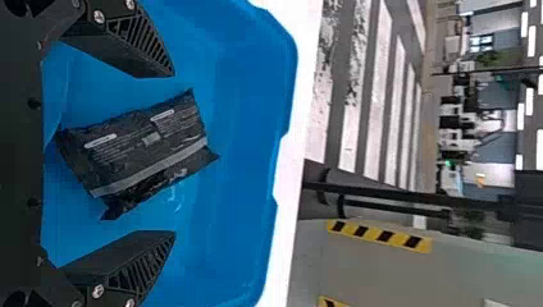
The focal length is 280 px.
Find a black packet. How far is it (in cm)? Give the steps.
Position in the image: (131, 155)
Opposite edges: (78, 178), (204, 129)
Size in the image = sqrt((204 - 78)^2 + (178 - 129)^2) = 135 px
Actual size ≈ 11.4 cm
Depth = focal length * actual size / size in the image = 280 * 11.4 / 135 = 23.6 cm
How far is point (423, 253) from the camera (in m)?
1.94
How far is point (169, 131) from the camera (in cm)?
25.2
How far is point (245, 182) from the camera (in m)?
0.34
